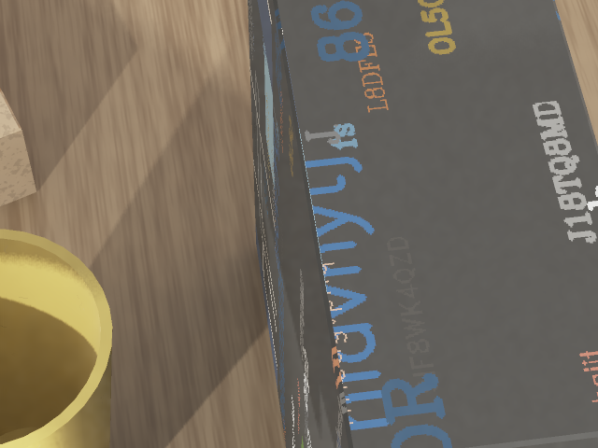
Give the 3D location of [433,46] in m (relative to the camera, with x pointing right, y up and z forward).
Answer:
(0.029, 0.038, 0.344)

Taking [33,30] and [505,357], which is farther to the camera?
[33,30]

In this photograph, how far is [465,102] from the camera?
33.6 cm

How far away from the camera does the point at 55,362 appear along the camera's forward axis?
47.3 centimetres

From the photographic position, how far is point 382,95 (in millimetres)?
337

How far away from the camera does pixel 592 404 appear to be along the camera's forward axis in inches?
11.70

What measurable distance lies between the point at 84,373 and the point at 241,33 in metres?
0.181

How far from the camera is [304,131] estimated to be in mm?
331

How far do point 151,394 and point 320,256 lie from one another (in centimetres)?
21.3

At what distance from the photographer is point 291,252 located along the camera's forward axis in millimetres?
384

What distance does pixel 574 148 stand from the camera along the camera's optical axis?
1.080 feet

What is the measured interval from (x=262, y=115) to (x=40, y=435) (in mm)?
105

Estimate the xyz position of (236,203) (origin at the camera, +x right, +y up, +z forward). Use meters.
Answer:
(-0.022, 0.007, 0.556)

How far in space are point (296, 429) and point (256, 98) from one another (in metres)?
0.093

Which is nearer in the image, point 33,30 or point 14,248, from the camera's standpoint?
point 14,248

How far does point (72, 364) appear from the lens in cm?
46.7

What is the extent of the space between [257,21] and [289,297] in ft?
0.233

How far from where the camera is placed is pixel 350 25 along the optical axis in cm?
34.7

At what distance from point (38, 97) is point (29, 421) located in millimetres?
134

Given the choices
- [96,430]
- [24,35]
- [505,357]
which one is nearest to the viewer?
[505,357]

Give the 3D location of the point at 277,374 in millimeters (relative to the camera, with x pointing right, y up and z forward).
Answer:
(-7, -48, 508)

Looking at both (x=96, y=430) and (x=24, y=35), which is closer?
(x=96, y=430)

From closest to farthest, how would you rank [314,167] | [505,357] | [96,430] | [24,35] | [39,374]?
[505,357] < [314,167] < [96,430] < [39,374] < [24,35]
